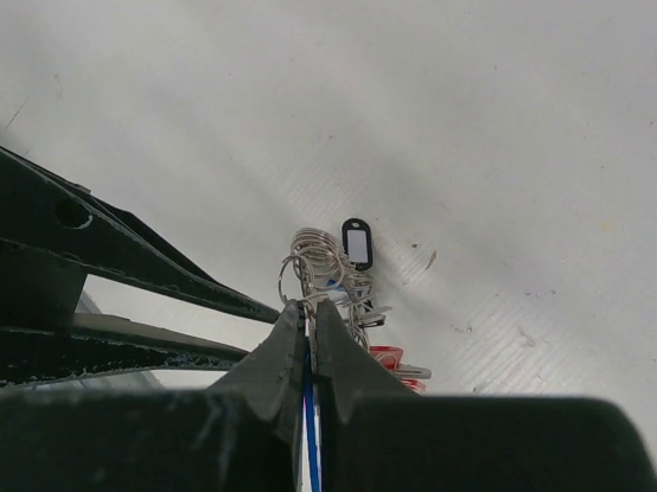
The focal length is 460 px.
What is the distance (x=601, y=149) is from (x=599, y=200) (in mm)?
36

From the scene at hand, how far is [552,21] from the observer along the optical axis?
1.114 feet

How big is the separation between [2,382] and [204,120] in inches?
12.85

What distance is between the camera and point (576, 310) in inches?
12.52

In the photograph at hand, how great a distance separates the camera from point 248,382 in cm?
8.1

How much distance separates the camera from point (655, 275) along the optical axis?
308mm

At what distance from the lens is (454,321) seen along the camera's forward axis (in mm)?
337

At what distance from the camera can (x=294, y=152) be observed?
38.1 cm

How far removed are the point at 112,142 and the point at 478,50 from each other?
0.329 meters

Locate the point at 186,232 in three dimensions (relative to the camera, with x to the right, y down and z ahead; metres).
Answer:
(-0.124, -0.011, 0.399)

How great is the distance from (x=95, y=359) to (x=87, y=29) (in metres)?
0.436

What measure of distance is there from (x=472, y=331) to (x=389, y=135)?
0.160 metres

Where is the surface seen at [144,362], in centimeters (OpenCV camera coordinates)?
(-5.7, 3.6, 14.0)

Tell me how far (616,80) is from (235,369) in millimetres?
351

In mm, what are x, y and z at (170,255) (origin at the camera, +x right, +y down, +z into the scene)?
(-63, 4, 182)

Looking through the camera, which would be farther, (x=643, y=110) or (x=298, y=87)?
(x=298, y=87)

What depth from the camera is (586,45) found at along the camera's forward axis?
332mm

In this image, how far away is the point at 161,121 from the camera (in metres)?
0.416

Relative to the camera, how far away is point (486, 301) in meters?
0.333

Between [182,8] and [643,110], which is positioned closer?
[643,110]

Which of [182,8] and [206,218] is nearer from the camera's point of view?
[206,218]

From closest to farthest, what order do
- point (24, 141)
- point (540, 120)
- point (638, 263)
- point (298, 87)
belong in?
point (638, 263) < point (540, 120) < point (298, 87) < point (24, 141)

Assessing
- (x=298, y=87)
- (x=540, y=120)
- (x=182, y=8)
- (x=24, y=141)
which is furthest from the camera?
(x=24, y=141)
